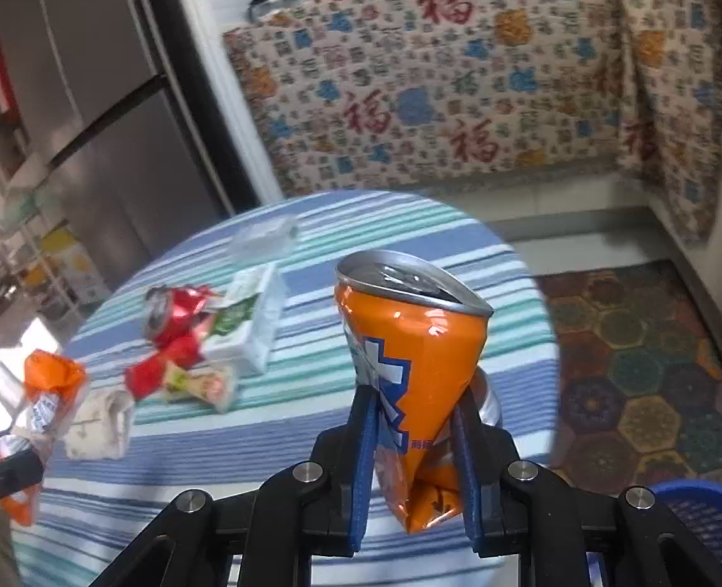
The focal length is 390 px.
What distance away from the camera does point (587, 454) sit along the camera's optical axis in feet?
1.81

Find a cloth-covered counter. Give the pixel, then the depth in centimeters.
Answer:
[445, 70], 74.6 centimeters

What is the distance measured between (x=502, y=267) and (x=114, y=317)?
1.710 feet

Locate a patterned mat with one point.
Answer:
[634,371]

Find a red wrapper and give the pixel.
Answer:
[158, 366]

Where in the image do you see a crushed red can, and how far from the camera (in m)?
(171, 308), 0.330 m

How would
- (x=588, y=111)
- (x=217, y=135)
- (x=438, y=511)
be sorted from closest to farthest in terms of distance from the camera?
1. (x=438, y=511)
2. (x=588, y=111)
3. (x=217, y=135)

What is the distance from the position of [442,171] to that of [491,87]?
24.8cm

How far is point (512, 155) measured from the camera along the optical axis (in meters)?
0.84

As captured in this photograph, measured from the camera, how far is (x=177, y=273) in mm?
526

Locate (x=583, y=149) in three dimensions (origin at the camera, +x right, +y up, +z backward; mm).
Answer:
(533, 358, -783)

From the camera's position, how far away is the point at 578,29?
597 mm

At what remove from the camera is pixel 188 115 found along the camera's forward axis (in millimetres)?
872

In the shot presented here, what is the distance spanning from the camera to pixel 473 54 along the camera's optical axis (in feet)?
2.32

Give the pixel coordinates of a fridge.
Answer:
(99,101)

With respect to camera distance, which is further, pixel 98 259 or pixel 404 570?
pixel 98 259

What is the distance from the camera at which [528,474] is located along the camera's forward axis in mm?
69

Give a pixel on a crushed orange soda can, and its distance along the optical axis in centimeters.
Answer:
(413, 347), 9.6 centimeters

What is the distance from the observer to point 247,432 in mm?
264

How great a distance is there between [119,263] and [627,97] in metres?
1.75

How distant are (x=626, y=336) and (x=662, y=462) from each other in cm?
31.0

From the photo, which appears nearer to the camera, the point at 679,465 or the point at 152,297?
the point at 152,297

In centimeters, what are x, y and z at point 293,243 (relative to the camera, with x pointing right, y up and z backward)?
(-8.1, 5.9, -45.4)
